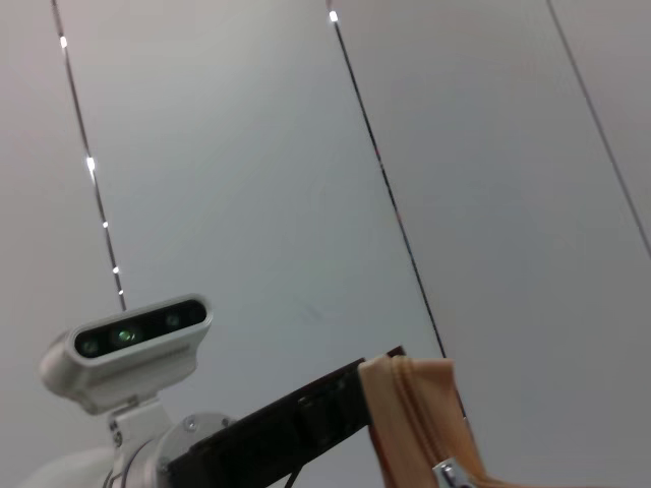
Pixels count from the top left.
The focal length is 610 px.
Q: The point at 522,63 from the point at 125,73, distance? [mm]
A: Looks like 521 mm.
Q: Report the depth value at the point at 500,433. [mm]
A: The point at 500,433 sits about 788 mm away.
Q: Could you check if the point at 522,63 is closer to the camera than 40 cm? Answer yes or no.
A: no
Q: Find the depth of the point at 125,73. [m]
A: Around 0.85 m.
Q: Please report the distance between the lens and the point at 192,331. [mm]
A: About 336 mm.
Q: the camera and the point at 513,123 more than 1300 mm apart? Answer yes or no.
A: no
